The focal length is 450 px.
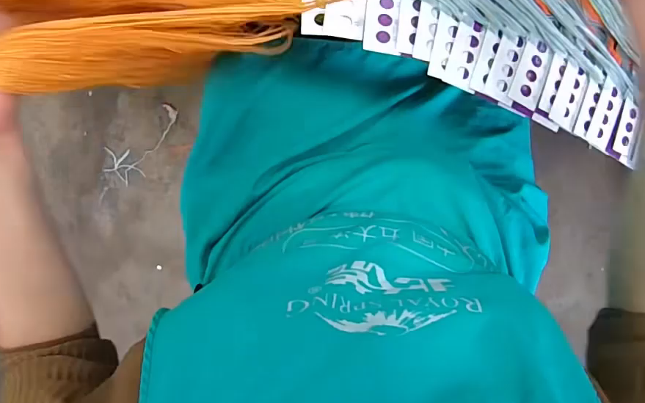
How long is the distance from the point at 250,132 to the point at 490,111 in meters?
0.272

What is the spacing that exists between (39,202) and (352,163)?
0.943ft

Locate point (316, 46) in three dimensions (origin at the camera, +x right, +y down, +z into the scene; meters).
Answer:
(-0.005, -0.168, 0.472)

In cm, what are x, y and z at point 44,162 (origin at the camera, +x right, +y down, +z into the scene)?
(-73.7, -8.6, 104.0)

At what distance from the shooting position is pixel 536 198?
1.559 feet

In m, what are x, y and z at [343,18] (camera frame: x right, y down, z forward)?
(0.017, -0.136, 0.318)

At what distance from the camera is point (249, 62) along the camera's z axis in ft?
1.531

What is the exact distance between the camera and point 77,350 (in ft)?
1.024

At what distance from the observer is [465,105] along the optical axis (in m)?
0.487

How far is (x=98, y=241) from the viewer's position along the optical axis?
3.601 feet

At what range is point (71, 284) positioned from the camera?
0.328m

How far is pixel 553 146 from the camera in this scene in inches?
40.39

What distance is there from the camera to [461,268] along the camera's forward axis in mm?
292

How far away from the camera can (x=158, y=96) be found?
983 millimetres
